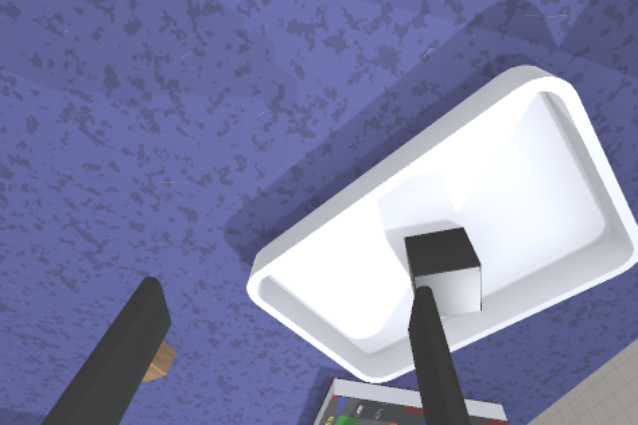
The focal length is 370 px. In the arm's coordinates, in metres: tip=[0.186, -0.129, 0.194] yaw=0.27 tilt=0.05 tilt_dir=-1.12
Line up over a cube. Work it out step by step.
Cube: at (446, 269)
Where the gripper would land: (315, 139)
Gap right in the image ≈ 0.093 m
Gap up in the image ≈ -0.072 m
Image right, in the arm's axes = (cos(yaw), sin(yaw)) = (cos(0.27), sin(0.27)) = (0.964, 0.267)
Image up, in the arm's axes = (-sin(yaw), cos(yaw)) = (-0.267, 0.964)
Move = gap right × image right + gap up × image up = 0.093 × (0.964, 0.267) + (-0.072) × (-0.267, 0.964) = (0.109, -0.045) m
Goal = tip + move = (0.186, -0.129) + (0.109, -0.045) = (0.295, -0.174) m
Length of the move = √(0.109² + (-0.045)²) = 0.118 m
Lined up to begin with (within 0.02 m)? 0.118 ≥ 0.02, so no
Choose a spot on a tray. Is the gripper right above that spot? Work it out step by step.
Tray: at (485, 186)
Where the gripper would land: (315, 139)
Gap right in the image ≈ 0.124 m
Gap up in the image ≈ -0.030 m
Image right, in the arm's axes = (cos(yaw), sin(yaw)) = (cos(0.27), sin(0.27)) = (0.964, 0.267)
Image up, in the arm's axes = (-sin(yaw), cos(yaw)) = (-0.267, 0.964)
Move = gap right × image right + gap up × image up = 0.124 × (0.964, 0.267) + (-0.030) × (-0.267, 0.964) = (0.128, 0.004) m
Goal = tip + move = (0.186, -0.129) + (0.128, 0.004) = (0.314, -0.125) m
Length of the move = √(0.128² + 0.004²) = 0.128 m
Lined up (within 0.02 m)? 0.128 ≥ 0.02, so no
